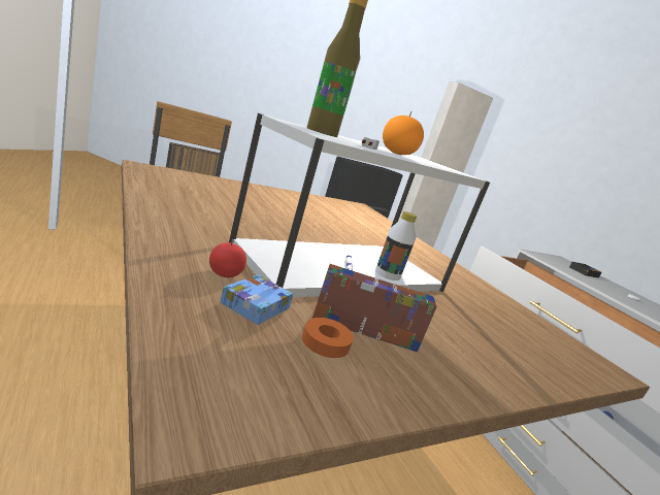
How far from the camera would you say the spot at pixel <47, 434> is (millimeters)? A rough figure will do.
1132
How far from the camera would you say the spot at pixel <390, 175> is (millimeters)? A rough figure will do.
2853
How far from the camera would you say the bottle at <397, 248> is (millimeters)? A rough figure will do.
814
